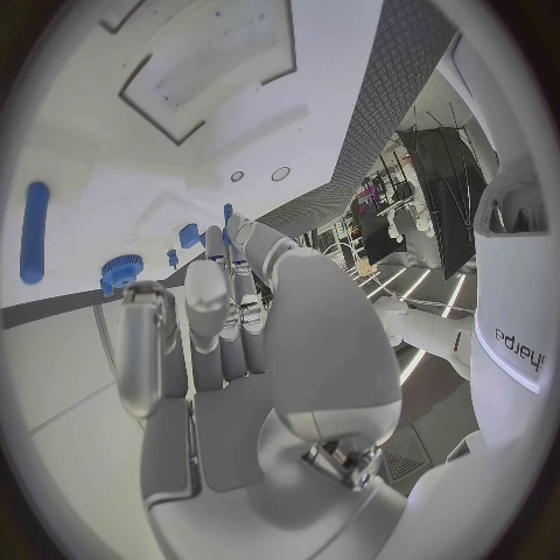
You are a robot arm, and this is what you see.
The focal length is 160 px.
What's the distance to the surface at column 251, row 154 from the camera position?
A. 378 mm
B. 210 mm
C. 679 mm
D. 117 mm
D
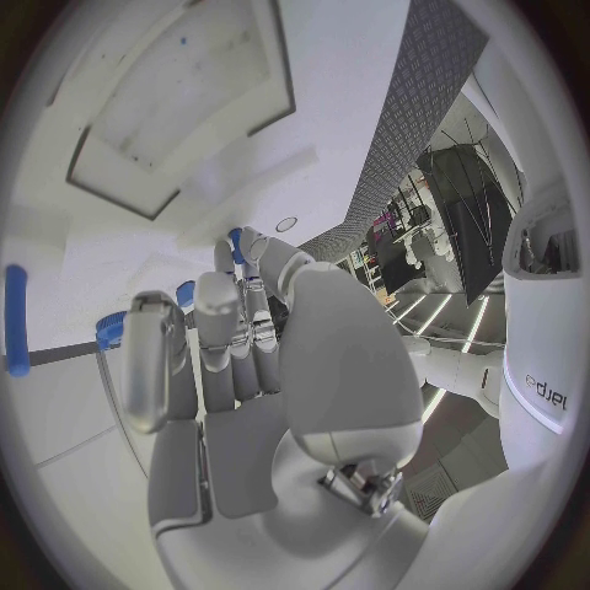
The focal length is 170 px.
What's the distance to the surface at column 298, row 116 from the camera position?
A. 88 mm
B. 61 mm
B
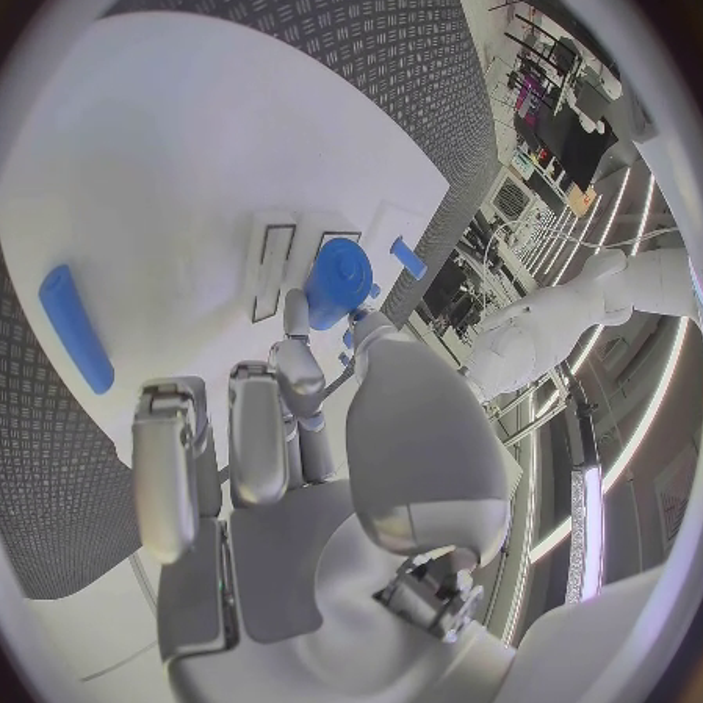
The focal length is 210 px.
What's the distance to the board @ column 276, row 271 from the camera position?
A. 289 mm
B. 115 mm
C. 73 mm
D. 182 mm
B
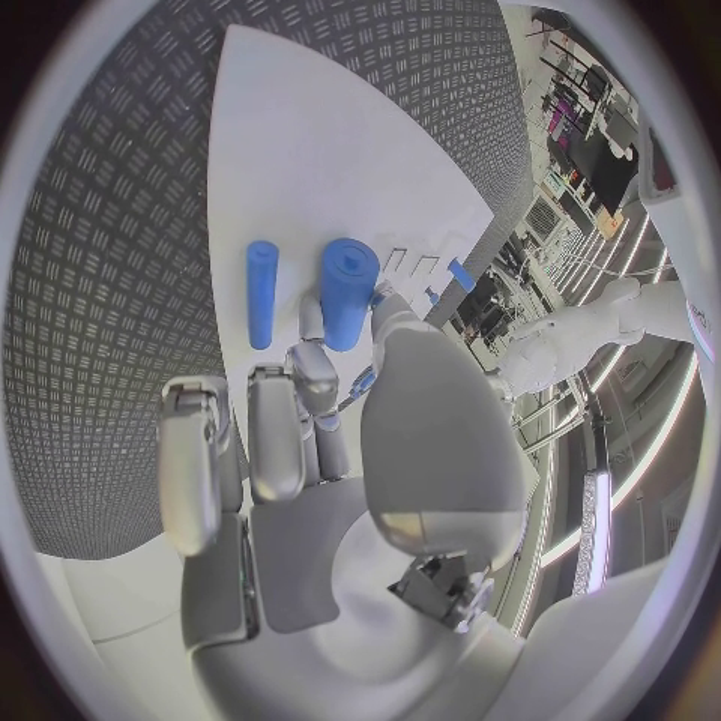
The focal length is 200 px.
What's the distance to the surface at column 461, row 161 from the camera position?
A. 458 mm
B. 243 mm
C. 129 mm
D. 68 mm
C
